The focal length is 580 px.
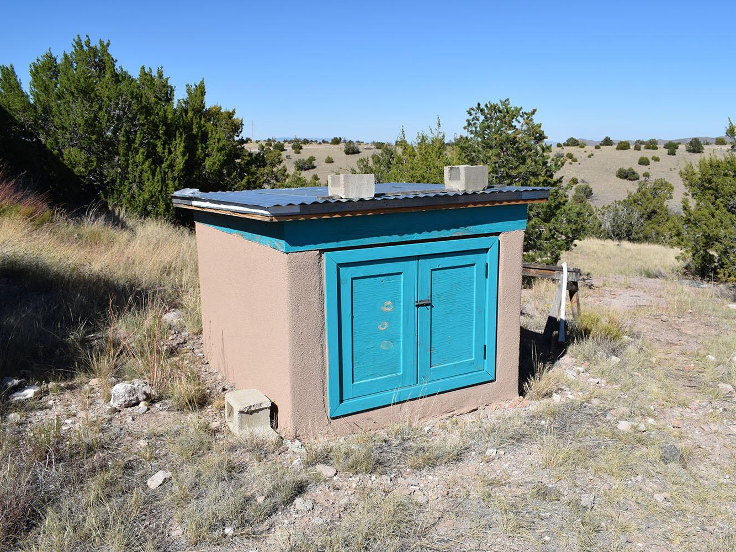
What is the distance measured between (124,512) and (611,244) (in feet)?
66.6

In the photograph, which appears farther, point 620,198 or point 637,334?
point 620,198

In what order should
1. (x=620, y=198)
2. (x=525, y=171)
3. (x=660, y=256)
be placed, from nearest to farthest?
(x=525, y=171) < (x=660, y=256) < (x=620, y=198)

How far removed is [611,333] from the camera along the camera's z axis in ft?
26.7

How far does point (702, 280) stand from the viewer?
13.7 meters

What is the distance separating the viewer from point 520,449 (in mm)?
4999

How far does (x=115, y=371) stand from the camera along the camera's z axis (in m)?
6.28

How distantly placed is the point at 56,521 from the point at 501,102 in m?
11.2

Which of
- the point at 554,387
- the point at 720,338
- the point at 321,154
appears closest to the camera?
the point at 554,387

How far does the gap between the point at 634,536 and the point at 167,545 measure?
9.89ft

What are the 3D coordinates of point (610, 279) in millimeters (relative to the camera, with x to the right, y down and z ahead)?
(5853, 73, 13800)

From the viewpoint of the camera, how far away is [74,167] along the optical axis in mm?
13613

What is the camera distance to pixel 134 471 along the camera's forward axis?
14.5ft

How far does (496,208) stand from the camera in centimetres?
552

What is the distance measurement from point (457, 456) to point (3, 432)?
12.2 ft

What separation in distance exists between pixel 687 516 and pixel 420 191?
3.32 m

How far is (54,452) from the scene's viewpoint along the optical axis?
177 inches

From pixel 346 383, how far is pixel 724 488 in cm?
309

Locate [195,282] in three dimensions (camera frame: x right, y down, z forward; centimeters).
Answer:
(-283, 11, 958)

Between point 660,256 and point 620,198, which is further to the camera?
point 620,198

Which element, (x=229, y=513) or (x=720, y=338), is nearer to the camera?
(x=229, y=513)

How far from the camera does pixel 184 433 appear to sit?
4905 mm

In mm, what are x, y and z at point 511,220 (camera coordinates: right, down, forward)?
(1405, -545, 5638)
